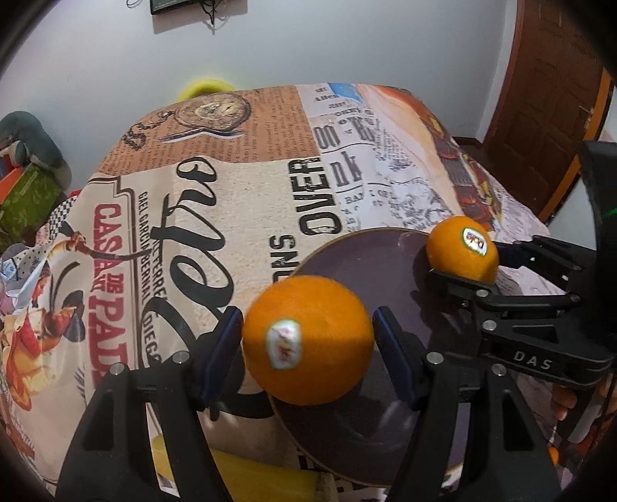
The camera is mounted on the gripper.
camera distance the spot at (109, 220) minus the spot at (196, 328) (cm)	4.9
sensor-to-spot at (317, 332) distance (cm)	9.9
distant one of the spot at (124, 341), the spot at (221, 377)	spot at (124, 341)
